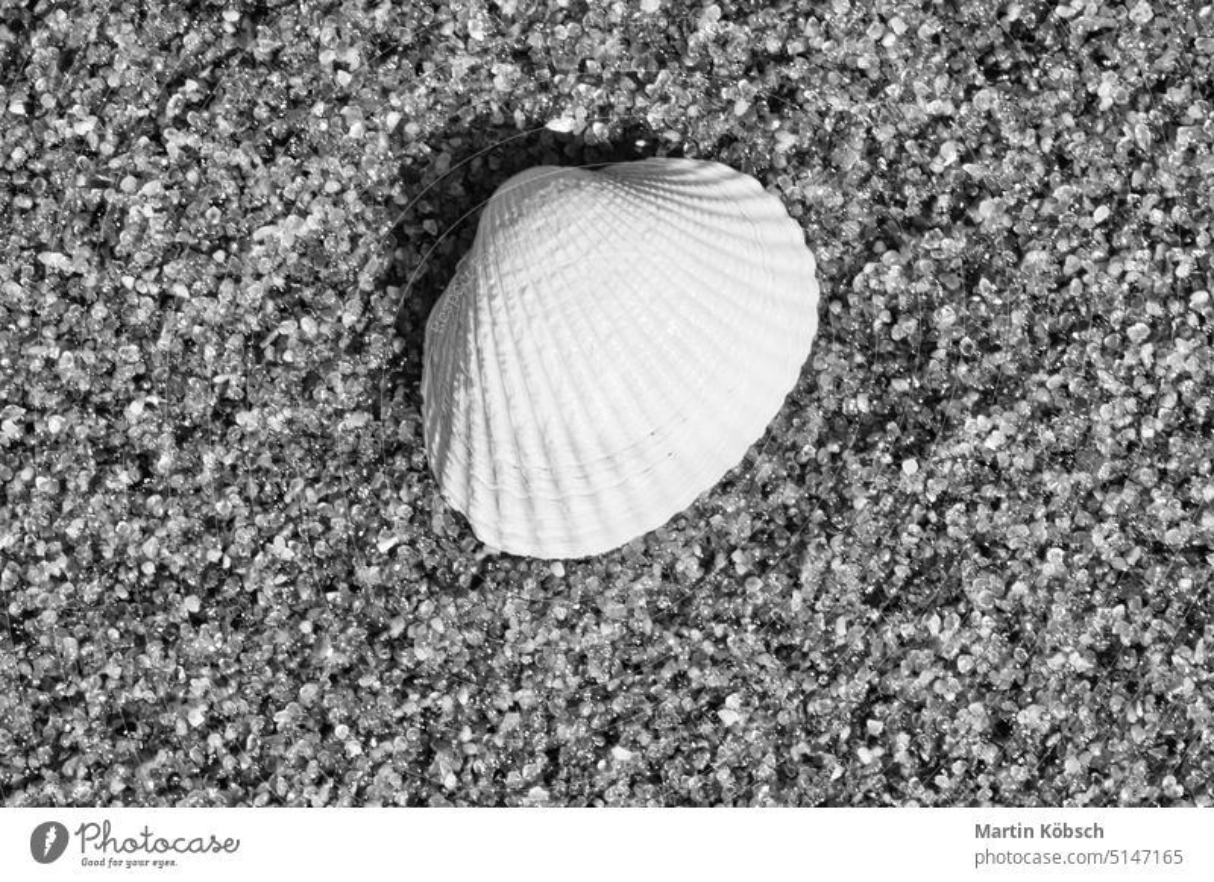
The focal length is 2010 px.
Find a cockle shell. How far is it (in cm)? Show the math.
Position in the image: (610, 348)
Opposite edges: (465, 512), (759, 187)
Span in the image = sqrt((759 - 465)**2 + (512 - 187)**2) = 438 px
Actual span ~ 2.9 cm
Depth = focal length * actual span / span in the image = 2010 * 2.9 / 438 = 13.3 cm
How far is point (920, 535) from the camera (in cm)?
14.0
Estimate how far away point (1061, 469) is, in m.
0.140
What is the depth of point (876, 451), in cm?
14.0
